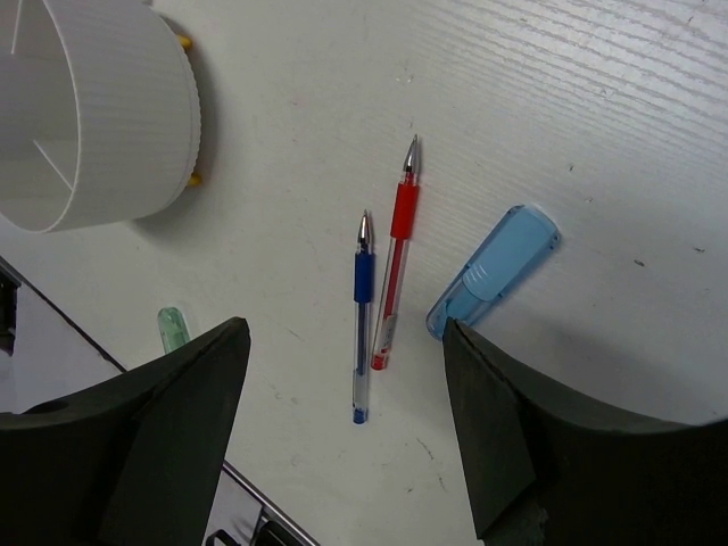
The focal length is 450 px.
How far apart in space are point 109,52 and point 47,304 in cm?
36.0

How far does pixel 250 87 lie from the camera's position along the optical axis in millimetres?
278

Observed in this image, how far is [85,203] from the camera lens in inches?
9.78

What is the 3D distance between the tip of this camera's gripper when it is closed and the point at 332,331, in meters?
0.145

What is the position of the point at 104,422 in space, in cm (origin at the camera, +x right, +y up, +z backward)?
(-4.0, -2.2, -6.8)

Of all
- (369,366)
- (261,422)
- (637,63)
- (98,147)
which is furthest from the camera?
(261,422)

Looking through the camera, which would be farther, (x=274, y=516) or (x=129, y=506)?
(x=274, y=516)

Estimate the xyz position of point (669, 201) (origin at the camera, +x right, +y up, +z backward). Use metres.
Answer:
(0.128, 0.033, -0.185)

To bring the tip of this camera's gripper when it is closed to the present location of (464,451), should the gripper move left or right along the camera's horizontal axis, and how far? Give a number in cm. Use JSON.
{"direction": "right", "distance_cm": 3.4}

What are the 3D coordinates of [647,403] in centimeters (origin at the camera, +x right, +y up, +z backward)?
(13.4, -5.8, -20.8)

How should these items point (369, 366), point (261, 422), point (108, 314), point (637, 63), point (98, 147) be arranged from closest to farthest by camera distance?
point (637, 63) < point (98, 147) < point (369, 366) < point (261, 422) < point (108, 314)

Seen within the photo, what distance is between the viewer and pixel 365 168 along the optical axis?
25.2 cm

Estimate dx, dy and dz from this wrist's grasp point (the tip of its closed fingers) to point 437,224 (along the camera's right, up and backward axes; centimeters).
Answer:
(4.5, 4.6, -8.9)

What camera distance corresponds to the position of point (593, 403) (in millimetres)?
81

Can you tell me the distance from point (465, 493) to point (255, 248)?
20.9 centimetres

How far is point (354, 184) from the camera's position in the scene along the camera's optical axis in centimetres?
25.8

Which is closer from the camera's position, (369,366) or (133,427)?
(133,427)

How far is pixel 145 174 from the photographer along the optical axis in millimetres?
265

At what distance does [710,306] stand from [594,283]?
4.5 cm

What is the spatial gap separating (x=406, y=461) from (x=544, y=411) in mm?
232

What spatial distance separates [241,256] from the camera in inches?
12.51

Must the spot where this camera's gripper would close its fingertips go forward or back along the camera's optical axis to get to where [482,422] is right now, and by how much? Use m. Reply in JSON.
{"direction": "back", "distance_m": 0.046}

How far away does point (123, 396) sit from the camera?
0.082m

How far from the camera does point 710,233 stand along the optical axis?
181mm

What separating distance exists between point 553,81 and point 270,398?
27.6cm

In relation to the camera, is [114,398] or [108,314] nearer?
[114,398]

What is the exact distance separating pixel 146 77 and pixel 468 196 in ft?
0.619
